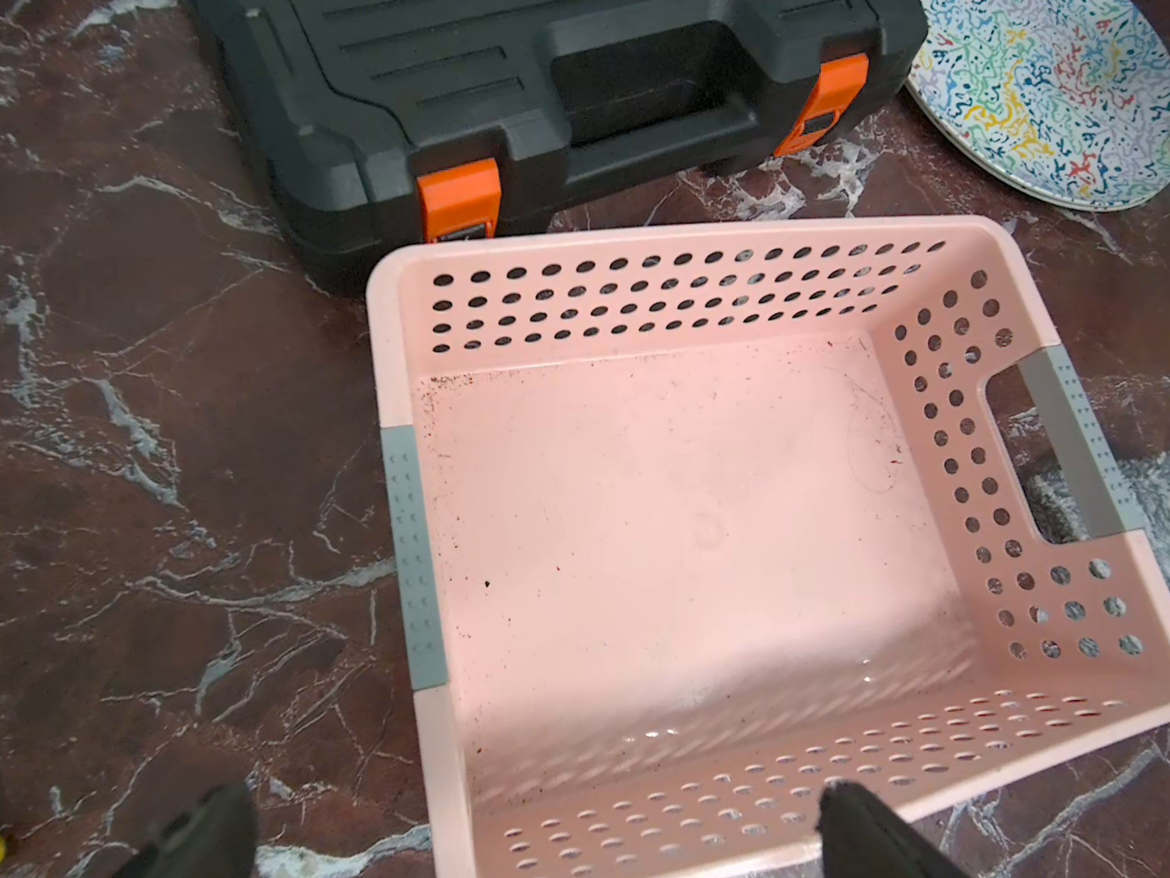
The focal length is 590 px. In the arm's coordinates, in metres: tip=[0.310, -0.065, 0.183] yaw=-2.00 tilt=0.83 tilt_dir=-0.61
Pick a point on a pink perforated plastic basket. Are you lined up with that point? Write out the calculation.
Pink perforated plastic basket: at (738, 591)
Spot straight below the gripper: (459, 742)
Gap right in the image ≈ 0.133 m
Gap up in the image ≈ 0.062 m
Image right, in the arm's axes = (cos(yaw), sin(yaw)) = (cos(-2.00), sin(-2.00)) = (-0.416, -0.909)
Image up, in the arm's axes = (-sin(yaw), cos(yaw)) = (0.909, -0.416)
Move = gap right × image right + gap up × image up = 0.133 × (-0.416, -0.909) + 0.062 × (0.909, -0.416) = (0.001, -0.147) m
New position = tip + move = (0.310, -0.065) + (0.001, -0.147) = (0.311, -0.212) m
Distance to move = √(0.001² + (-0.147)²) = 0.147 m
Lined up (within 0.02 m)? 0.147 ≥ 0.02, so no
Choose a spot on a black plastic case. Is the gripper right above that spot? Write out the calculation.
Black plastic case: at (602, 66)
Spot straight below the gripper: (459, 742)
Gap right in the image ≈ 0.054 m
Gap up in the image ≈ 0.290 m
Image right, in the arm's axes = (cos(yaw), sin(yaw)) = (cos(-2.00), sin(-2.00)) = (-0.416, -0.909)
Image up, in the arm's axes = (-sin(yaw), cos(yaw)) = (0.909, -0.416)
Move = gap right × image right + gap up × image up = 0.054 × (-0.416, -0.909) + 0.290 × (0.909, -0.416) = (0.241, -0.170) m
New position = tip + move = (0.310, -0.065) + (0.241, -0.170) = (0.551, -0.235) m
Distance to move = √(0.241² + (-0.170)²) = 0.295 m
Lined up (within 0.02 m)? 0.295 ≥ 0.02, so no
